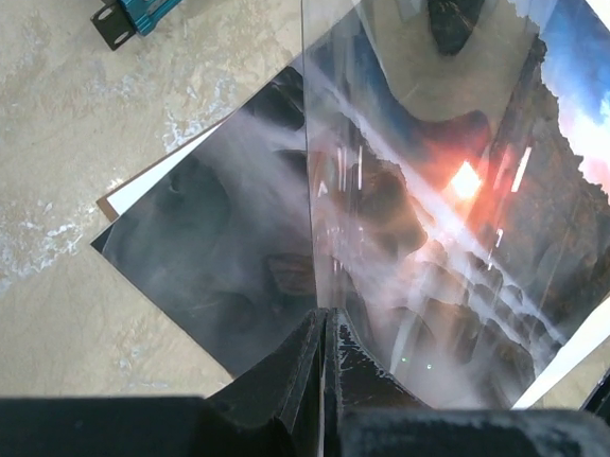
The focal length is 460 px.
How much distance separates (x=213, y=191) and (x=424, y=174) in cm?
15.0

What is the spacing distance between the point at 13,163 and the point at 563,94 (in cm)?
39.4

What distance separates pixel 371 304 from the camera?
1.056 feet

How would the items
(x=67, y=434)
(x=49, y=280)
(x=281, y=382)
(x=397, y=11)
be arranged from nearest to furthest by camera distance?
(x=67, y=434)
(x=281, y=382)
(x=49, y=280)
(x=397, y=11)

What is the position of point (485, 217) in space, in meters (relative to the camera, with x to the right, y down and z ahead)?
(0.137, -0.008, 0.334)

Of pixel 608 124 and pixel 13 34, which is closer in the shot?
pixel 13 34

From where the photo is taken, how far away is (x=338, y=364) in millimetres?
95

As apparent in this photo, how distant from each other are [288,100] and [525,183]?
0.190 m

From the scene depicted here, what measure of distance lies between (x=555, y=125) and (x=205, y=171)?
0.268 m

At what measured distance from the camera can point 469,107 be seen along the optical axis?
0.335 m

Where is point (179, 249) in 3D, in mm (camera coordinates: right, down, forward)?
(-81, 14, 310)

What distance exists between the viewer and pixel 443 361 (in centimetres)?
32.6

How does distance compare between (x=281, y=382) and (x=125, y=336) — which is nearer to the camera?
(x=281, y=382)

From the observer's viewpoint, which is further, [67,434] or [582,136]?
[582,136]

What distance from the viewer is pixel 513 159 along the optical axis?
1.108 ft

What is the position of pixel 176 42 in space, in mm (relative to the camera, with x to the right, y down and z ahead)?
(-84, -124, 317)

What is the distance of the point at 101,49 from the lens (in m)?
0.312

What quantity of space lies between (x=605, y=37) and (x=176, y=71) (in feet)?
1.094

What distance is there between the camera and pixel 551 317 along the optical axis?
336 millimetres

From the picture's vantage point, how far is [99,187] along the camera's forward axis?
0.309 metres

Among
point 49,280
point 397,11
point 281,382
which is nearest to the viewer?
point 281,382

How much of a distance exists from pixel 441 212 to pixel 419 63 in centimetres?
11.1

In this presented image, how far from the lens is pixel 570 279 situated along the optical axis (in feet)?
1.111
